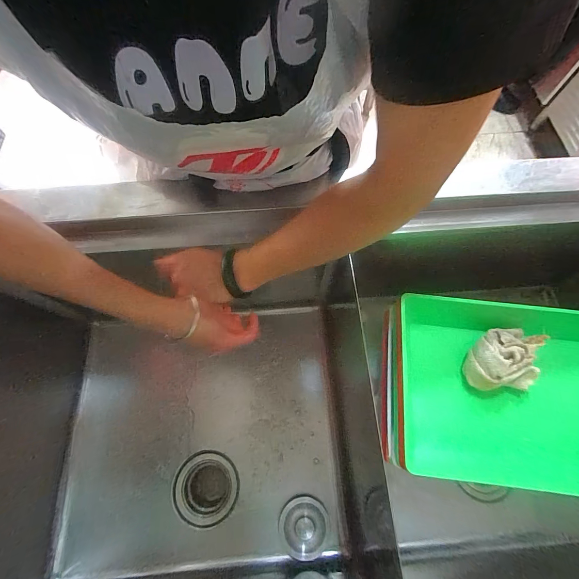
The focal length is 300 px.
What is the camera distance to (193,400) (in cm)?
58.0

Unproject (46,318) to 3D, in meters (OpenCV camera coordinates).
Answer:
(-0.418, 0.050, 0.513)

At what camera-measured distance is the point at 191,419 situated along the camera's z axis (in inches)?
22.33

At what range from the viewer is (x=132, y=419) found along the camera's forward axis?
0.56 meters

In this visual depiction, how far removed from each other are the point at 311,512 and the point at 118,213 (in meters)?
0.55

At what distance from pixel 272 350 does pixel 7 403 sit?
416 millimetres

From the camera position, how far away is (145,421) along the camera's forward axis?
0.56m

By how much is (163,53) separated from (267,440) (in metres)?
0.57

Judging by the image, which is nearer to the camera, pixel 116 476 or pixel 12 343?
pixel 12 343

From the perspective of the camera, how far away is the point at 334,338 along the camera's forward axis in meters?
0.59

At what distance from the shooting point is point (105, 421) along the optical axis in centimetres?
55.0

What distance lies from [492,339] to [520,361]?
1.91 inches

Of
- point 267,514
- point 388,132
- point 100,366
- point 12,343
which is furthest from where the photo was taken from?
point 100,366

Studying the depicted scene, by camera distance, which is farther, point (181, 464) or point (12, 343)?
point (181, 464)

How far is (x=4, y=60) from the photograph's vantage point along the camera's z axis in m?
0.16

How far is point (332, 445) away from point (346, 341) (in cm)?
18.8

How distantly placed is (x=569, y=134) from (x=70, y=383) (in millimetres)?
2007

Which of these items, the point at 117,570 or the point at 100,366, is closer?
the point at 117,570

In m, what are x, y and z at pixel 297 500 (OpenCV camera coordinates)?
(0.014, 0.362, 0.512)

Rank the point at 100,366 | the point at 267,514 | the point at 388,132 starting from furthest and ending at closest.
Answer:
1. the point at 100,366
2. the point at 267,514
3. the point at 388,132

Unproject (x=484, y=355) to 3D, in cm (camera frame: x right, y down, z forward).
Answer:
(30.2, 10.2, 46.2)

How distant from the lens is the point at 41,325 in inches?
19.81

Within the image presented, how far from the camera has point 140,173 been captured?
1.278 ft
